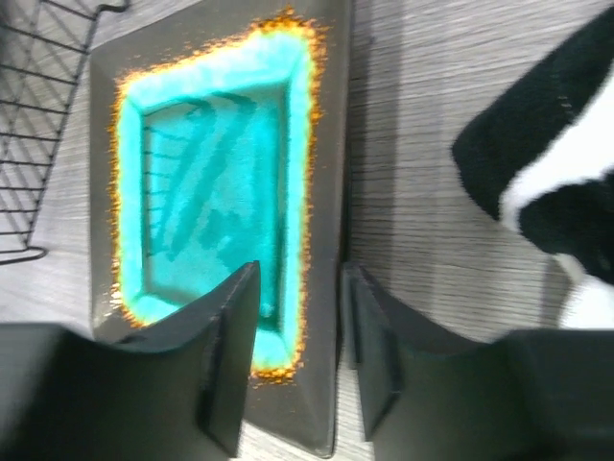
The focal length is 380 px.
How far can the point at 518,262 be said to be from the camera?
150mm

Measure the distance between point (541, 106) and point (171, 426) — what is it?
13.7 centimetres

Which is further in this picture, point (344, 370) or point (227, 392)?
point (344, 370)

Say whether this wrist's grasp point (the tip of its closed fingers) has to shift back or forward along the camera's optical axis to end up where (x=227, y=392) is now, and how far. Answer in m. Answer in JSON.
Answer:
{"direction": "back", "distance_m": 0.065}

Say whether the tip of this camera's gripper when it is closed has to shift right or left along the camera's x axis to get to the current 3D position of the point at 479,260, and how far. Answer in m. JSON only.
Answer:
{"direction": "right", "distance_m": 0.075}

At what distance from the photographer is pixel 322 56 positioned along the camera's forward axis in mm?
155

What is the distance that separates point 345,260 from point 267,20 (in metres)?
0.11

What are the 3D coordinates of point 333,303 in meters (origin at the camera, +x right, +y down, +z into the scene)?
(0.010, 0.031, 0.156)

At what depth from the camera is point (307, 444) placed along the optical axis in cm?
16.1

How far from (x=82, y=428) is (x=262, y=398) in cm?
15.5

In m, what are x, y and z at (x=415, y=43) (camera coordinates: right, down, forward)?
(0.049, -0.084, 0.169)

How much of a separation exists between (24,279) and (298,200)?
1.421 ft

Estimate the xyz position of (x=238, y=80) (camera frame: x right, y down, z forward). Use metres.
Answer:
(-0.036, -0.076, 0.190)

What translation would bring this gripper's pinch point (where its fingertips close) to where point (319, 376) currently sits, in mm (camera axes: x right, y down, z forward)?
(8, 45, 12)

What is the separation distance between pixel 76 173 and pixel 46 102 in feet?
0.30

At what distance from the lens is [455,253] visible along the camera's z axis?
16.4 centimetres

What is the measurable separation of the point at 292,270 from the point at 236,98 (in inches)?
3.70

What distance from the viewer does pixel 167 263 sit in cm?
23.8

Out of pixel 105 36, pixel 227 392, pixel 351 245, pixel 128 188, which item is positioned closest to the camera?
pixel 227 392

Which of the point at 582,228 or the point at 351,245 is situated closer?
the point at 582,228

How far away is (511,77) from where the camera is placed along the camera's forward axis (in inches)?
5.84

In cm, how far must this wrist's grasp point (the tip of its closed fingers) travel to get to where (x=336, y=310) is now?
2.2

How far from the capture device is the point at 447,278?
0.17 m

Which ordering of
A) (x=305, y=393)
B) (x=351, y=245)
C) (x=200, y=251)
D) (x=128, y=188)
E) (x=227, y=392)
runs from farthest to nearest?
(x=128, y=188), (x=200, y=251), (x=351, y=245), (x=305, y=393), (x=227, y=392)

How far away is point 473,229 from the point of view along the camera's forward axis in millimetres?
160

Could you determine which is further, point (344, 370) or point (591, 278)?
point (344, 370)

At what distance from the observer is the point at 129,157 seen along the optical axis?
0.821ft
